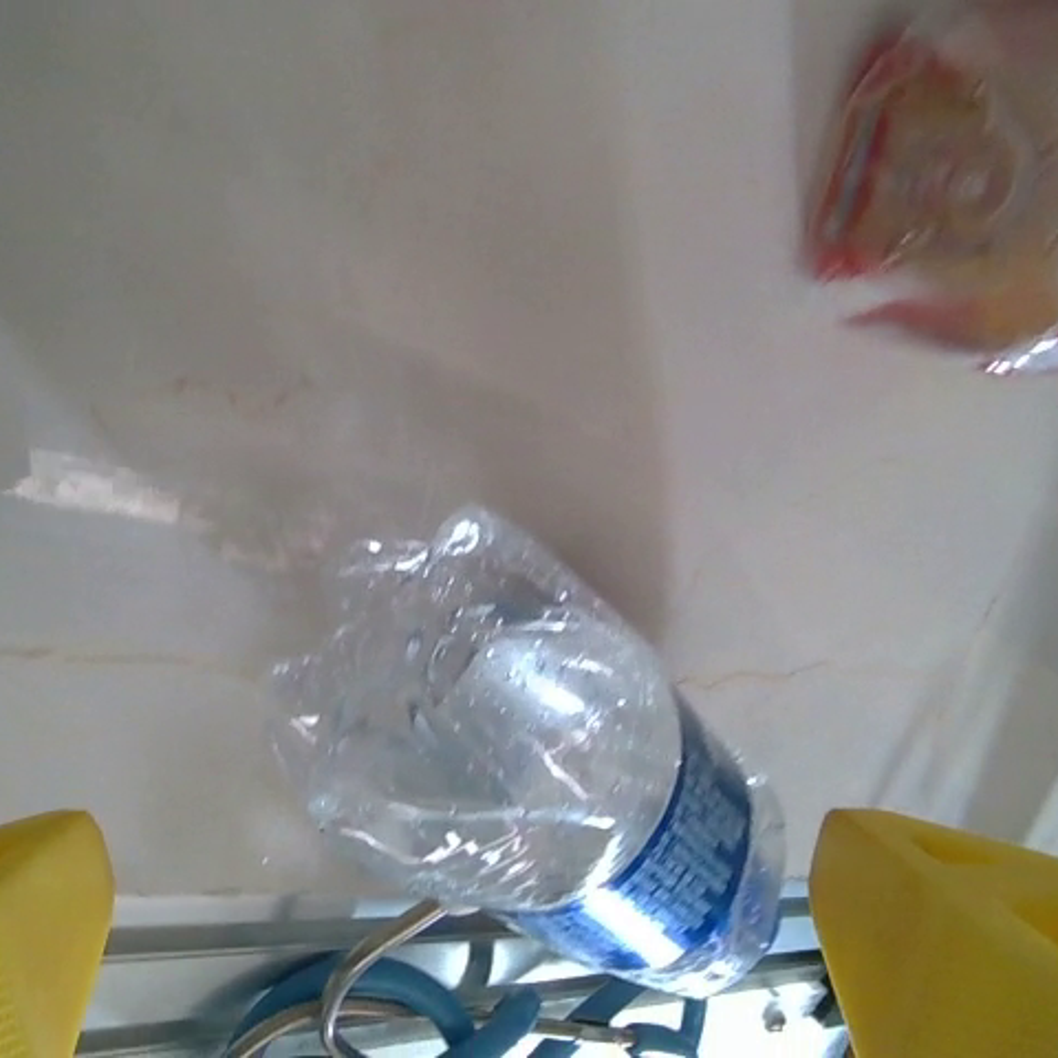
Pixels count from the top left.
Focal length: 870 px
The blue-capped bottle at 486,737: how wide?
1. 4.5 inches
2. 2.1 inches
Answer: 2.
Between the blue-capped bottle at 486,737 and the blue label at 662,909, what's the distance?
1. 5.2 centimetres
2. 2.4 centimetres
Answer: 1.
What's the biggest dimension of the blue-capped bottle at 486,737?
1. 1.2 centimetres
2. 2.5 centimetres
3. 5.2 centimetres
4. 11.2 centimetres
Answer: 4.
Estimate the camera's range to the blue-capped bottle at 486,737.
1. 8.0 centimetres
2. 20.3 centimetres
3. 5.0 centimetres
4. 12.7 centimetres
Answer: 4.
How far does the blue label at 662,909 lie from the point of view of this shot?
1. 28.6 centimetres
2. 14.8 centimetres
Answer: 2.
